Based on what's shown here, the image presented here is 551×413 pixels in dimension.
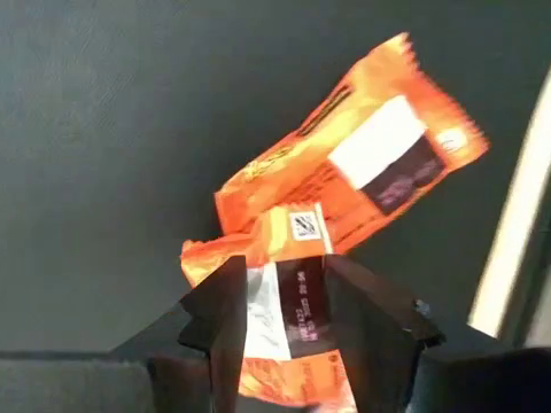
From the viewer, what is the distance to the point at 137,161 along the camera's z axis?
4.75 inches

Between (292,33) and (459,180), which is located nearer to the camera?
(292,33)

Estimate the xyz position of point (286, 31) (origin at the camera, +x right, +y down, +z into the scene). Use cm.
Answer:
(0.3, -5.7, 12.2)

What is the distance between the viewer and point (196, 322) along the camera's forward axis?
6.5cm

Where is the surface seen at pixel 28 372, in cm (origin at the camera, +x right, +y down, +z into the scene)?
(-2.3, 1.5, 3.3)

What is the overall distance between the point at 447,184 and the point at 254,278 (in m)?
0.09

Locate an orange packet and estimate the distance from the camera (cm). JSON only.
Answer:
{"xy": [339, 218], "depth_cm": 12.4}

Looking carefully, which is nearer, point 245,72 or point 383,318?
point 383,318

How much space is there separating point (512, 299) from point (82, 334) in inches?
7.31

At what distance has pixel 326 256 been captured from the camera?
4.07 inches

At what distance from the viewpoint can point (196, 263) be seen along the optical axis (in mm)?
108

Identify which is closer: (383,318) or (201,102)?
(383,318)

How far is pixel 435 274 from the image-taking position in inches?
6.39

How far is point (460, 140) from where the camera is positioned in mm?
127

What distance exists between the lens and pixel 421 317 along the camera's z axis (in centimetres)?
6.9

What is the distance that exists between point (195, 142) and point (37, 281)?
7.3 centimetres

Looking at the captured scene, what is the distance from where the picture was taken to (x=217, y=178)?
12.8 cm

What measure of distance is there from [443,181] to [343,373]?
0.278 feet
